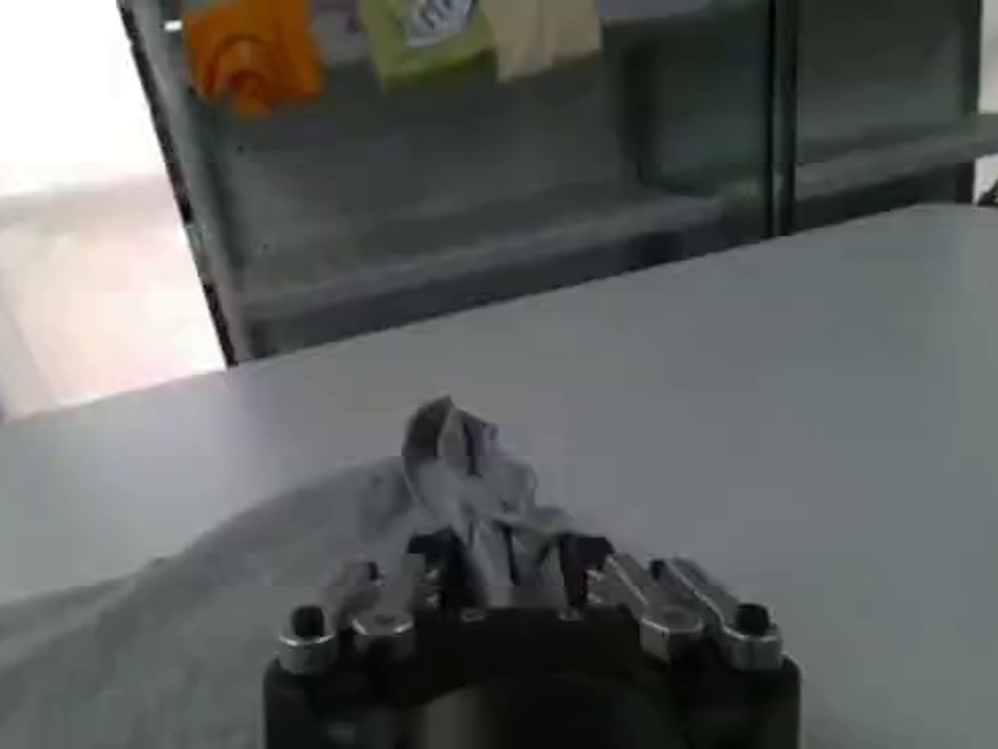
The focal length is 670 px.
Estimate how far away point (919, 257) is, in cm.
57.7
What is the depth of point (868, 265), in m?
0.576
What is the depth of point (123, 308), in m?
1.588
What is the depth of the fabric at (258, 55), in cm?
95.9
